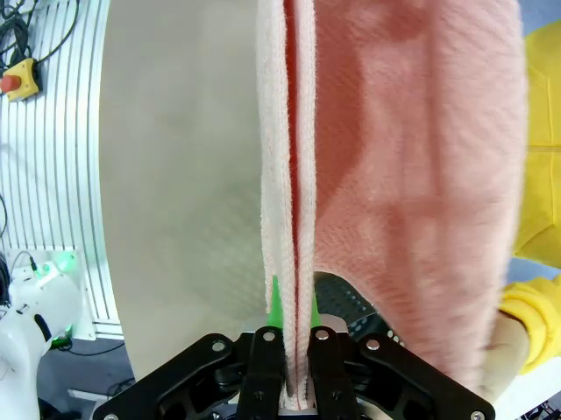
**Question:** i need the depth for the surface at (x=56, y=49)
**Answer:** 51.3 centimeters.

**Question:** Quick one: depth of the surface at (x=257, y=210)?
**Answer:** 52.1 centimeters.

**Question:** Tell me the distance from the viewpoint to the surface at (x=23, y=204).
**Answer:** 57.7 centimeters.

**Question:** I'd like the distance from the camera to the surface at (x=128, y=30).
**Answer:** 41.9 centimeters.

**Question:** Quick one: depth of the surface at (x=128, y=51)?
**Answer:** 42.8 centimeters.

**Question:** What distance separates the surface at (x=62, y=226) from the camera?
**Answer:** 60.5 centimeters.

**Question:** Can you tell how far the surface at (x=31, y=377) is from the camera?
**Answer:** 38.5 centimeters.

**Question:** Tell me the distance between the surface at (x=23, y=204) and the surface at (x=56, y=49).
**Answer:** 37.0 centimeters.

